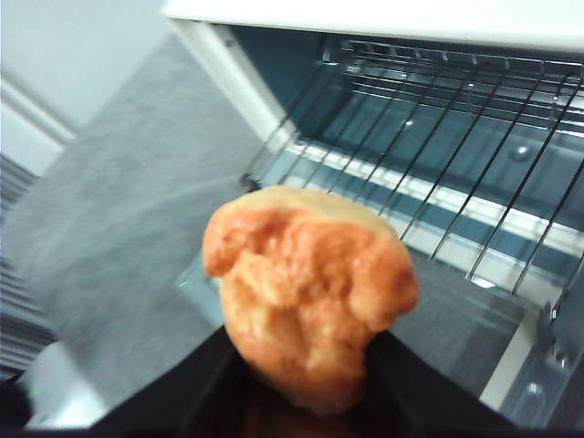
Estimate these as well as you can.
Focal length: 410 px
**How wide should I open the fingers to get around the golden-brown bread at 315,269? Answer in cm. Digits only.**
4.2

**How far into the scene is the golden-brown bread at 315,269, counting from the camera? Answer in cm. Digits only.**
8.3

